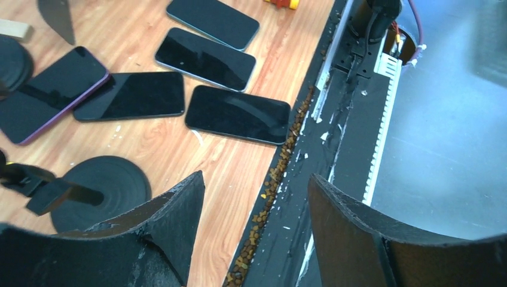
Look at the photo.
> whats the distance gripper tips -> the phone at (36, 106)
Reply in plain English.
I estimate 35 centimeters.
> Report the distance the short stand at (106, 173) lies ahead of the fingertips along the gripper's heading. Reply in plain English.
Looks like 9 centimeters.
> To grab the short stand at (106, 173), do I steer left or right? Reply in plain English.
Left, that's it.
